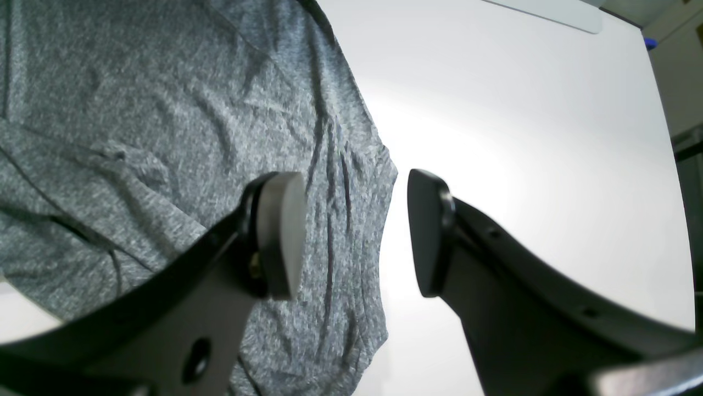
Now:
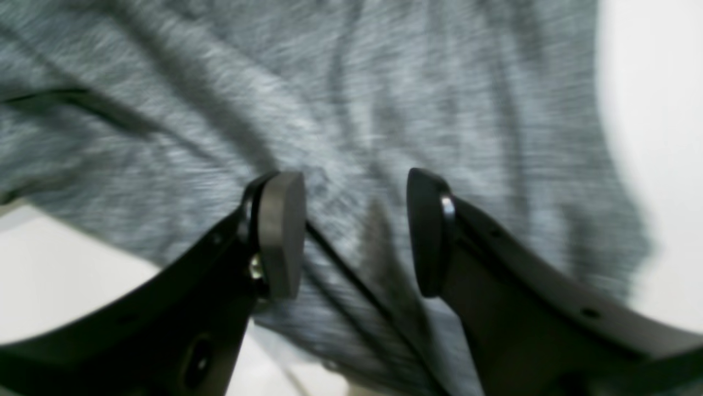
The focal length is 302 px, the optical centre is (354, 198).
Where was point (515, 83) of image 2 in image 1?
[336, 234]
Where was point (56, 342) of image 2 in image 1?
on the gripper
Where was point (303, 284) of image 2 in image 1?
hidden
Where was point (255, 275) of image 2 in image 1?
on the gripper
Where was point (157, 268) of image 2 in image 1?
hidden
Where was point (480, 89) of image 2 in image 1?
[318, 235]
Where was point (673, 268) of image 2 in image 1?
[401, 338]
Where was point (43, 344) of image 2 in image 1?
on the gripper
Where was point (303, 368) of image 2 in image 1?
out of view
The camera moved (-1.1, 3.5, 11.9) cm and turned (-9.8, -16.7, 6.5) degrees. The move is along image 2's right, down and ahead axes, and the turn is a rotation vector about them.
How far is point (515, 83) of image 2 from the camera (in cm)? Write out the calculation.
Same point in image 1: (336, 234)
Lens distortion: small
With the camera's turn undone = (336, 234) rotated by (9.8, 16.7, -6.5) degrees = (427, 179)
Parallax in y = 179 - 83 = 96 px
Pixels from centre = 179 - 198 = -19 px
Depth = (focal length * move down - pixels from centre * move ahead) / parallax = (302 * 3.5 - (-19) * 11.9) / 96 = (1057 - (-226.1)) / 96 = 1283.1 / 96 = 13.4 cm
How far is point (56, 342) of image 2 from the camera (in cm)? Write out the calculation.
Same point in image 1: it moves with the camera, so can't triangulate
Estimated depth ≈ 4.6 cm
